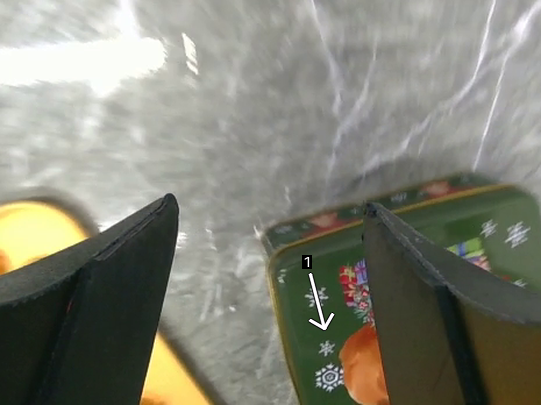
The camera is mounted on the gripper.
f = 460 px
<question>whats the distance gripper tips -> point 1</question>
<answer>~5.6 in</answer>
